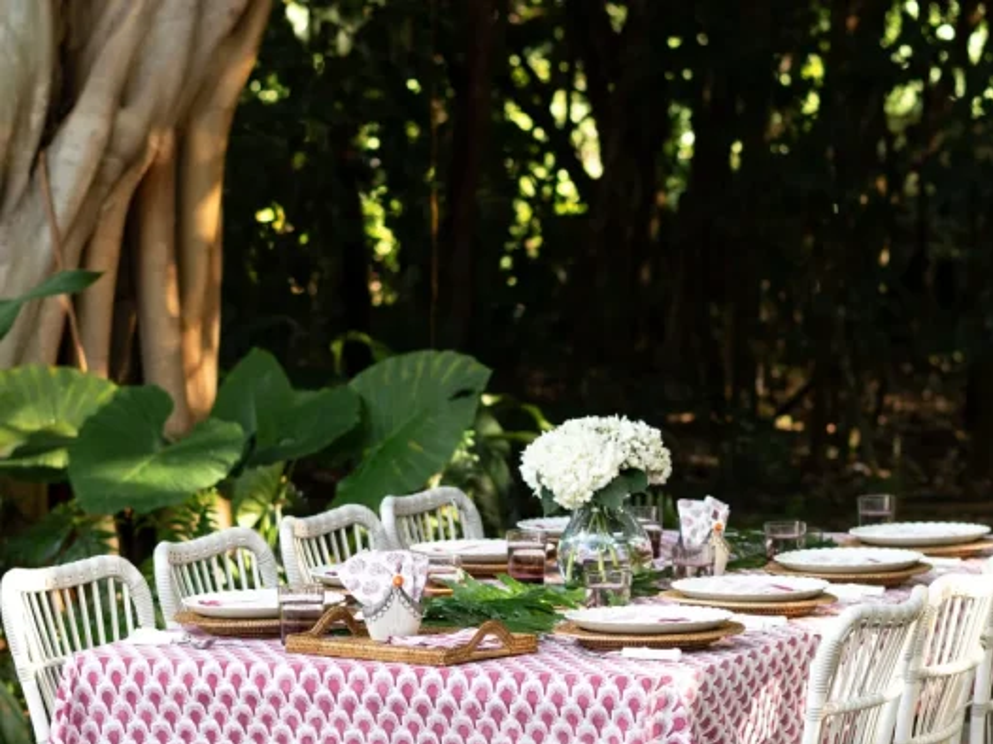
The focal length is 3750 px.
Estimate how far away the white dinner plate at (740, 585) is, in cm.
704.9
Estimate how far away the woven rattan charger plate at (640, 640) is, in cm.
627.5
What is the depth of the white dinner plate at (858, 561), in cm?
778.1
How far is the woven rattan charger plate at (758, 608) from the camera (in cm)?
694.0
